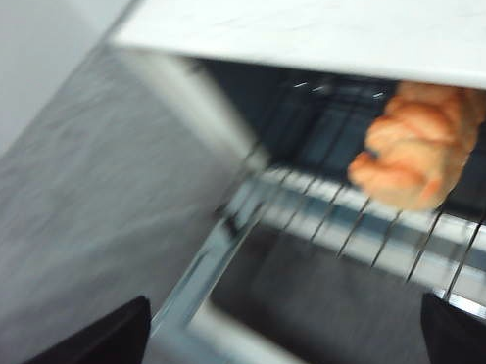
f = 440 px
[request] hmm, the bread at <419, 157>... left of my hand or right?
[reply] Right.
[request] Ignoring left-right and up-down, how far ahead of the fingers along the gripper's pointing direction is the bread at <419, 157>?
[reply] ~5.0 inches.
[request] State the up/down offset of the bread at <419, 157> from the gripper's pointing line in the gripper frame.
[reply] Up: 0.4 inches.
